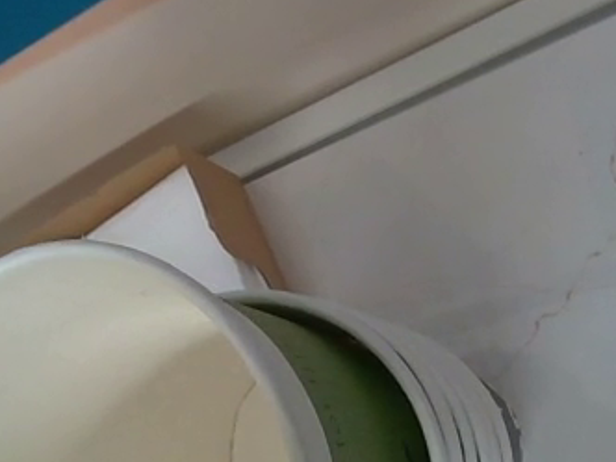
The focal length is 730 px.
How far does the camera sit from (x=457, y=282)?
0.33 meters

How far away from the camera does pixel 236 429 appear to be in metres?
0.19

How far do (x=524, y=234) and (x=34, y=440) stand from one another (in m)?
0.24

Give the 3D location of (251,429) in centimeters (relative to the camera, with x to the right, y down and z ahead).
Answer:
(-1.5, 5.4, 19.4)

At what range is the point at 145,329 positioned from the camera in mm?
154

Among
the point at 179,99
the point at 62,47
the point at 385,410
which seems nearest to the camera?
the point at 385,410

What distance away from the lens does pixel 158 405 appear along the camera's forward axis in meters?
0.17

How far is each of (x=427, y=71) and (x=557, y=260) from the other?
4.57 inches

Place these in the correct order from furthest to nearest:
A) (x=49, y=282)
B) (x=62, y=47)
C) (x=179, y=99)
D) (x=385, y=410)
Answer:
1. (x=179, y=99)
2. (x=62, y=47)
3. (x=385, y=410)
4. (x=49, y=282)

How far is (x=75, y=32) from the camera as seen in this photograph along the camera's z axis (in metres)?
0.30

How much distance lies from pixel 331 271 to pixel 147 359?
0.661 ft

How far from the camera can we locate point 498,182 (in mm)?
334

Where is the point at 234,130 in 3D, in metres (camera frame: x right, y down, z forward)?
(-0.040, -0.054, 0.401)

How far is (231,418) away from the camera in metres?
0.19

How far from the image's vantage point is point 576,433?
11.76 inches

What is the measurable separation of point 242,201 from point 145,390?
21.1cm

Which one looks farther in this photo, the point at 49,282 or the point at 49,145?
the point at 49,145

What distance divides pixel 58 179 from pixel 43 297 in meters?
0.28

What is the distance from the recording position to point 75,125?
0.36 meters

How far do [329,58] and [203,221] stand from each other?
0.340ft

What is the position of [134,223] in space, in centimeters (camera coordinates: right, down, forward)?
(-8.6, -0.3, 36.1)

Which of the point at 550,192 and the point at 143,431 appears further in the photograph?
the point at 550,192

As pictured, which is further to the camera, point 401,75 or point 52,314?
point 401,75
